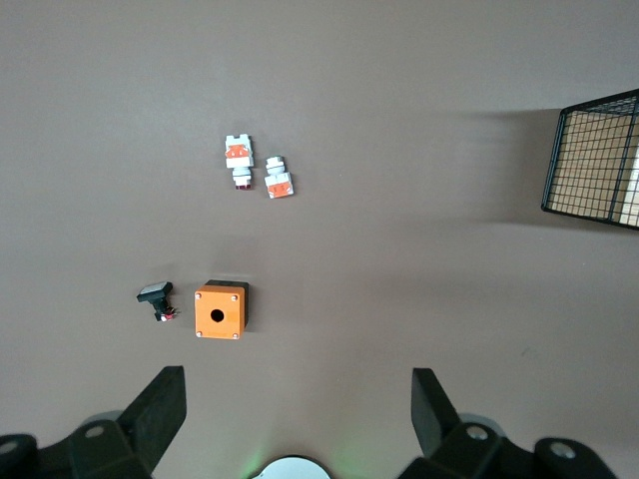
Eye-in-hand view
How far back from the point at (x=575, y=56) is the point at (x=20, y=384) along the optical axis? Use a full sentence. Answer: Along the optical axis, the point at (x=20, y=384) is offset behind the point at (x=575, y=56) by 0.146 m.
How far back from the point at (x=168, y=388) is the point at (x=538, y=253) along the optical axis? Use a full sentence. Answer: Along the optical axis, the point at (x=538, y=253) is offset behind the point at (x=168, y=388) by 0.498 m.
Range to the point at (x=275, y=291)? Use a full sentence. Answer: The point at (x=275, y=291) sits 0.664 m from the camera.
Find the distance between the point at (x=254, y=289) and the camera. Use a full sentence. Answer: From the lens, the point at (x=254, y=289) is about 0.665 m away.
